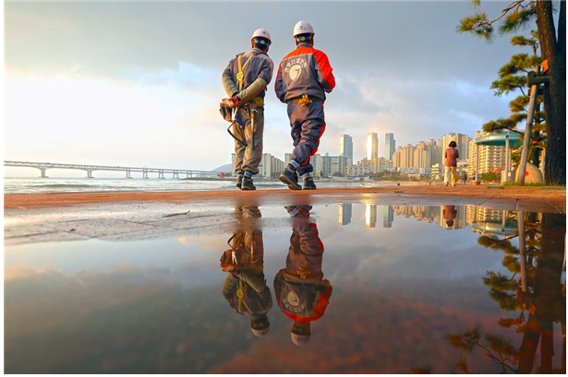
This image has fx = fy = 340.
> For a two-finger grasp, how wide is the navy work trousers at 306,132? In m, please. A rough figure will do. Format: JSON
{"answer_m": 0.3}
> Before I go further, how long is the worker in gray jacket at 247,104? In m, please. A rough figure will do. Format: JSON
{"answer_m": 1.8}
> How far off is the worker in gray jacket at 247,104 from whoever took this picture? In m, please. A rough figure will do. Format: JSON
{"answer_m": 3.9}
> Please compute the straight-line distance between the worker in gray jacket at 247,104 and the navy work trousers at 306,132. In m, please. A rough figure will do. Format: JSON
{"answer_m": 0.7}
